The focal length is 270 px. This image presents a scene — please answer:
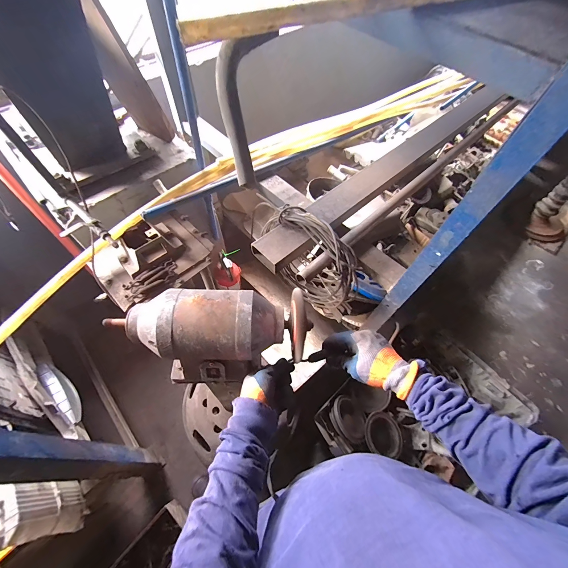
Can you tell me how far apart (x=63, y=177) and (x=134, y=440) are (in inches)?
41.68

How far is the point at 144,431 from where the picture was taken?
1.316m

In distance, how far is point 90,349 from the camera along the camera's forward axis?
4.644 feet

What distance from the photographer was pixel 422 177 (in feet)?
3.038

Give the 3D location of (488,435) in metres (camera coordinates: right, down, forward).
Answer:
(0.280, 0.208, 0.376)

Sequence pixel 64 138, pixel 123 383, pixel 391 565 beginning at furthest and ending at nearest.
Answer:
pixel 123 383 → pixel 64 138 → pixel 391 565

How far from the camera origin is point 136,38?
96.2cm

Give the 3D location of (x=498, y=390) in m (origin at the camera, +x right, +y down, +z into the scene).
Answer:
(1.111, 0.552, 1.423)

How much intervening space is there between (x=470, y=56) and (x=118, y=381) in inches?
68.09

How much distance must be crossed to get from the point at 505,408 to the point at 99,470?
72.46 inches

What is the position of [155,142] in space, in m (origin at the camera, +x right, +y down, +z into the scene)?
(-0.476, -0.521, 1.011)

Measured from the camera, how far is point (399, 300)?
79.0cm

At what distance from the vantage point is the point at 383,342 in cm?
48.6

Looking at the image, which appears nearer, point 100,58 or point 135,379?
point 100,58

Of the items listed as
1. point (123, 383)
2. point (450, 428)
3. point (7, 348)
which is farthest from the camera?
point (123, 383)

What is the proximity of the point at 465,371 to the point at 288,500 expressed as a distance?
1494 millimetres

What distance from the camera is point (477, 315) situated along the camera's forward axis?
1788mm

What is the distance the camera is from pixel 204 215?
1260 mm

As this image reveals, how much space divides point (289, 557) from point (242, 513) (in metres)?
0.081

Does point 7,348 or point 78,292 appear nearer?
point 7,348

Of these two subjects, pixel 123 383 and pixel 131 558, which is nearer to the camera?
pixel 131 558

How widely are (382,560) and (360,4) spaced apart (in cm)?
69.0

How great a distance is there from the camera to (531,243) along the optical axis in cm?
214.9
